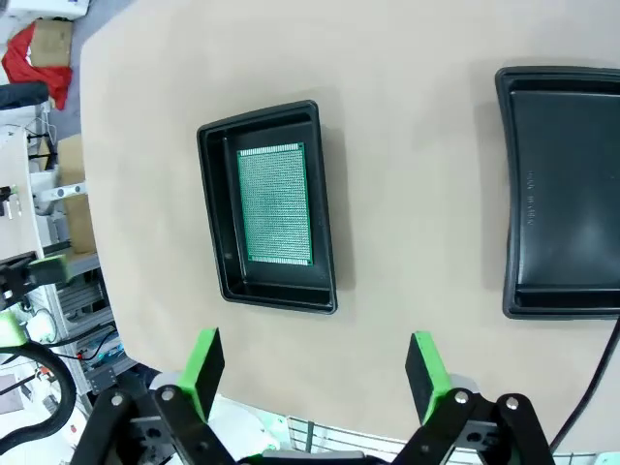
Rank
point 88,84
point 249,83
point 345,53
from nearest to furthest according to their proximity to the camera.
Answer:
point 345,53, point 249,83, point 88,84

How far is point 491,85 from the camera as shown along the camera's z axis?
23.1cm

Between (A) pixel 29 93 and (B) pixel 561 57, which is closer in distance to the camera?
(B) pixel 561 57

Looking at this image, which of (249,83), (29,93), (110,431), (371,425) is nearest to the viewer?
(110,431)

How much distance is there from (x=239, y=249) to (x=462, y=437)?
319 millimetres

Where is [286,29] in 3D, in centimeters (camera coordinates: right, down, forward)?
(-2.3, -20.7, 29.5)

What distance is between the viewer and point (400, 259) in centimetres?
30.2

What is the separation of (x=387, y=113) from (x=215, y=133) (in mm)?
171

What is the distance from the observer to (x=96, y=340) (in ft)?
5.690

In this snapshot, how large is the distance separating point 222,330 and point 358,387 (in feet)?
0.616

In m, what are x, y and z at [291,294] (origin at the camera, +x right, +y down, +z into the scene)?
(-0.019, 0.055, 0.345)

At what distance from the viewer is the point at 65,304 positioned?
5.383 feet

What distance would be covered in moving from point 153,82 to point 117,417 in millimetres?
427

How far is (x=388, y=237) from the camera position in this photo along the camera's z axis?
30.3 cm

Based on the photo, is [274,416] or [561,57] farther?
[274,416]

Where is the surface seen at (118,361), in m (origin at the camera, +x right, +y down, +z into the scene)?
(-0.955, 0.605, 1.473)

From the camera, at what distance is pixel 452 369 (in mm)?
301

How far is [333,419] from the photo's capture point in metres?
0.382

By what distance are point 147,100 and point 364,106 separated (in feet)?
0.969

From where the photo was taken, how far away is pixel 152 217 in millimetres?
440

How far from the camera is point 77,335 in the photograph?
4.084 feet

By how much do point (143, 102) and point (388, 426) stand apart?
1.673 feet

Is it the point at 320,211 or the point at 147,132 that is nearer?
the point at 320,211
